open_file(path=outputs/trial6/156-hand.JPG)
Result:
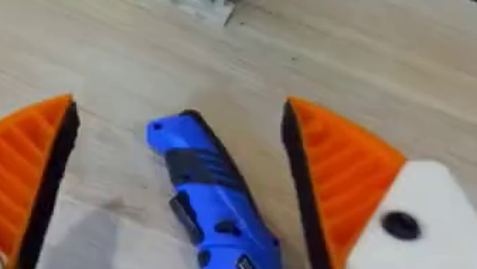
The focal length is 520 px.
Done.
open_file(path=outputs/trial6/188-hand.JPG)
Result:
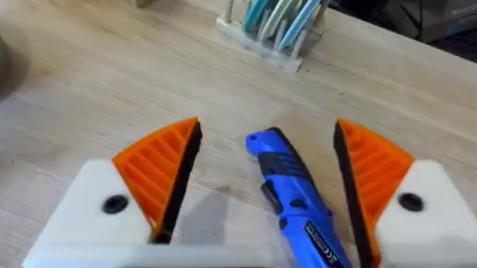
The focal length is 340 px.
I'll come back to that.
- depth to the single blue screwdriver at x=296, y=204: 0.333 m.
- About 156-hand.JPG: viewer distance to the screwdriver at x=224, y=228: 0.341 m.
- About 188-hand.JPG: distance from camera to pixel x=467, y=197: 0.392 m.
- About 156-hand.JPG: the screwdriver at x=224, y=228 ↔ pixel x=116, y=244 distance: 0.076 m.
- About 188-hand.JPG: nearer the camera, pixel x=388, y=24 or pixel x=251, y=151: Pixel x=251, y=151.
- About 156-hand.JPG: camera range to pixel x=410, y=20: 0.502 m.
